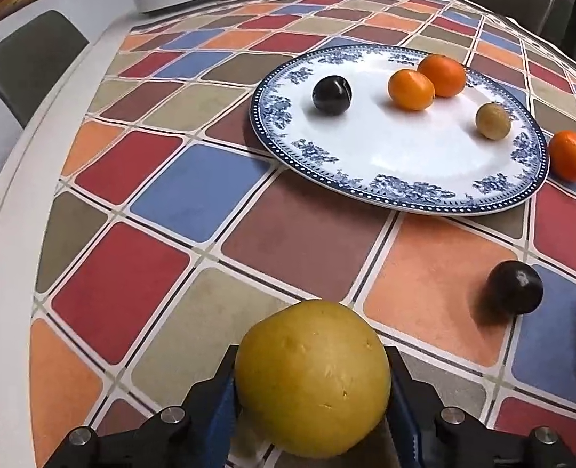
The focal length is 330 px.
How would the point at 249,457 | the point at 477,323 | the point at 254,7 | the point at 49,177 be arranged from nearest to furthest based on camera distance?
the point at 249,457
the point at 477,323
the point at 49,177
the point at 254,7

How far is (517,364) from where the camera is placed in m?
0.110

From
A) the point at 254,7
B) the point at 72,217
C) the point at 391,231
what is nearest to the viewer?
the point at 391,231

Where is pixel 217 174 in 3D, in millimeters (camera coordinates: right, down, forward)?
(-43, -37, 195)

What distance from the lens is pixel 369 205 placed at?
16.9 centimetres

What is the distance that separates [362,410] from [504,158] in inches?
7.40

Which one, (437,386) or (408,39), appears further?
(408,39)

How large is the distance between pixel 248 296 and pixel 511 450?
0.390 ft

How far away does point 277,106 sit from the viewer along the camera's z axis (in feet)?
0.709

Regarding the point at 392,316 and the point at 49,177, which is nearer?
the point at 392,316

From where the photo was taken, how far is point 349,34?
33.4 cm

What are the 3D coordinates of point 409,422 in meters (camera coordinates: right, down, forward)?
(0.031, 0.048, 0.070)

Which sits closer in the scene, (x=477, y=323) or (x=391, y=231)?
(x=477, y=323)

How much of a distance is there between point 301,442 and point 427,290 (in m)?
0.092

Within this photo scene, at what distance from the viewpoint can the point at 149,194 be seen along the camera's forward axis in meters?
0.192

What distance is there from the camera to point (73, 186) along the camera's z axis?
21.0 cm

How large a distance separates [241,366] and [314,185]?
0.117 metres

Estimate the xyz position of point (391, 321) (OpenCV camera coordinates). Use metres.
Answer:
(0.043, 0.037, 0.130)

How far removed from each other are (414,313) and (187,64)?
0.336 m

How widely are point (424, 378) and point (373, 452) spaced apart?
36 mm

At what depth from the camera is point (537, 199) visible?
0.541 ft

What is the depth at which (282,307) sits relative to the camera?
139 millimetres

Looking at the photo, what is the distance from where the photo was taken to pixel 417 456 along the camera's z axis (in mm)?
59
